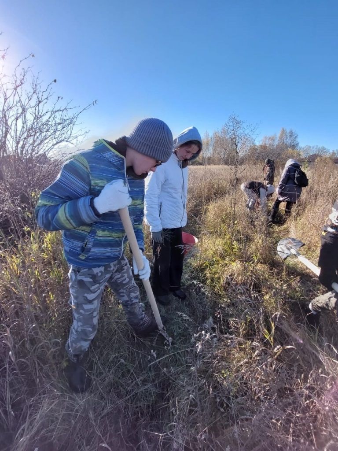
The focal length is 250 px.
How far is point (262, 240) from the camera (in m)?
2.51
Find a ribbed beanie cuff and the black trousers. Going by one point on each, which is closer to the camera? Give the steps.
Ribbed beanie cuff: at (152, 138), depth ≈ 118.9 cm
Black trousers: at (167, 262), depth ≈ 209.4 cm
Compare the depths: 118.9 < 209.4
Closer: ribbed beanie cuff
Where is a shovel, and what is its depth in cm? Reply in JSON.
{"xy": [139, 261], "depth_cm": 148.2}
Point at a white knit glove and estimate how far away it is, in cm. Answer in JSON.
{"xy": [112, 197], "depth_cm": 109.8}
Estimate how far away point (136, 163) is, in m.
1.24
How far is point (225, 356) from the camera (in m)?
1.51
